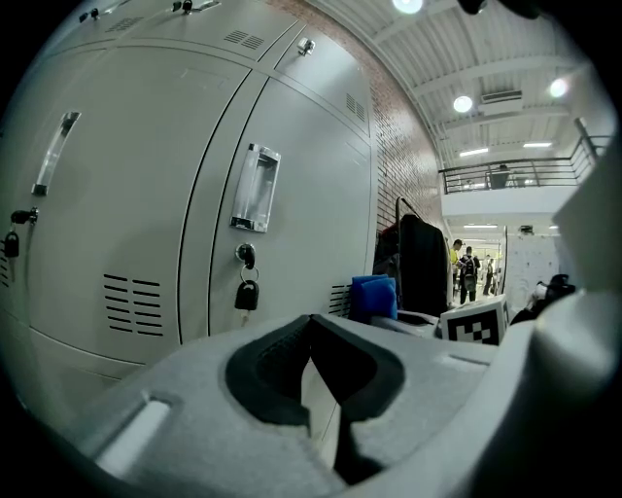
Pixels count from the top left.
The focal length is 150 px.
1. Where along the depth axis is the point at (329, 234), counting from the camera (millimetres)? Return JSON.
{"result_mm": 228}
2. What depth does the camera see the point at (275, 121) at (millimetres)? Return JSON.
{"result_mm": 167}
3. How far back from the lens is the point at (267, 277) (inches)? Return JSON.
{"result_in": 6.8}
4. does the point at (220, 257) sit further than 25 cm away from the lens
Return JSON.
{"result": false}
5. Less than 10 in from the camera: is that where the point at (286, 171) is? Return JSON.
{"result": true}
